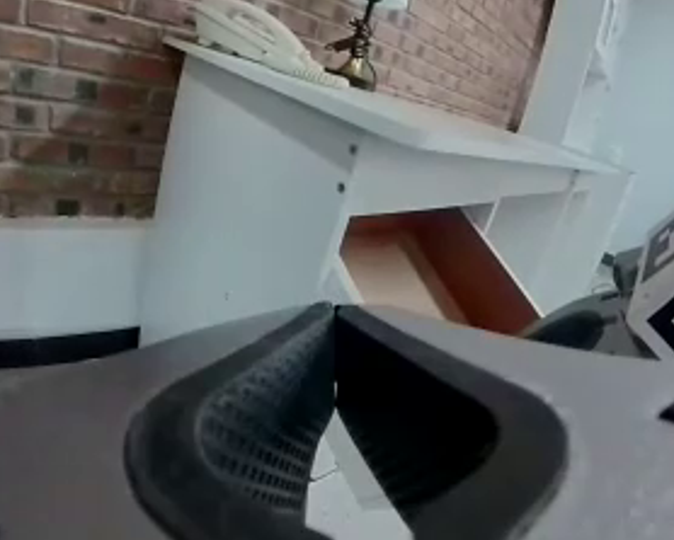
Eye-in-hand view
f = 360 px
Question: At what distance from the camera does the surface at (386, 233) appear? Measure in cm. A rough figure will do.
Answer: 57

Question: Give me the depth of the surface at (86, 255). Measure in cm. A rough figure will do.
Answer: 67

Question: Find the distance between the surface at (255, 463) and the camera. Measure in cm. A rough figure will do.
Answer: 9

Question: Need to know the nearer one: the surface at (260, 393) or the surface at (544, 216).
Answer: surface at (260, 393)

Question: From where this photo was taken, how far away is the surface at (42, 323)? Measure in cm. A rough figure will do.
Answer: 68

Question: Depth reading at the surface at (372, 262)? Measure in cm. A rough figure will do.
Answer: 51

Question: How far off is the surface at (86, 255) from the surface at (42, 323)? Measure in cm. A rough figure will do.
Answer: 19

